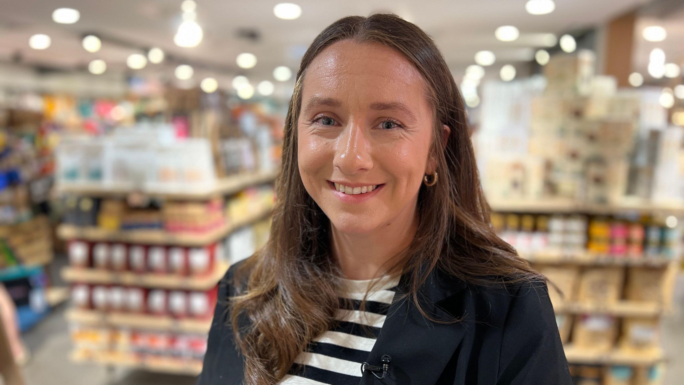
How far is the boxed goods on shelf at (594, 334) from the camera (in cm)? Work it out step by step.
Endpoints: (573, 332), (616, 332)
Actual span ~ 31.0 cm
Span in the image = 616 - 573 = 43 px
Focal length ~ 460 px
Distance from the camera = focal length * actual span / span in the image = 460 * 31.0 / 43 = 331.6 cm
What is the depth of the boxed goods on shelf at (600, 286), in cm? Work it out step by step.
Endpoints: (579, 285), (622, 285)
Actual span ~ 30.2 cm
Span in the image = 622 - 579 = 43 px
Distance from the camera = focal length * actual span / span in the image = 460 * 30.2 / 43 = 323.1 cm
